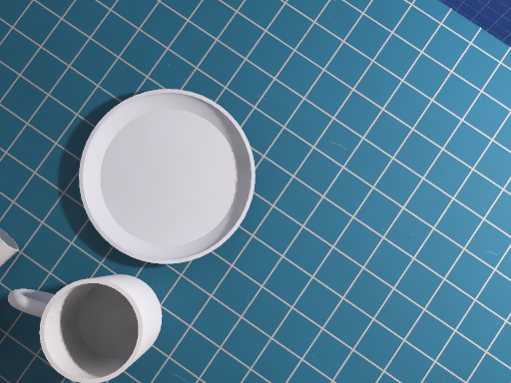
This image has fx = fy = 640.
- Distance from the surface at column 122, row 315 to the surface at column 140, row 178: 10.9 cm
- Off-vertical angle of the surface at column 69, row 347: 0 deg
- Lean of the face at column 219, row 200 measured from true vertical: 90 deg
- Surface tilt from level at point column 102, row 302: 0 deg
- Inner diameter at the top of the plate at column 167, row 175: 13.2 cm
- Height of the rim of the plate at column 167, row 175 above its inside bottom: 1.0 cm
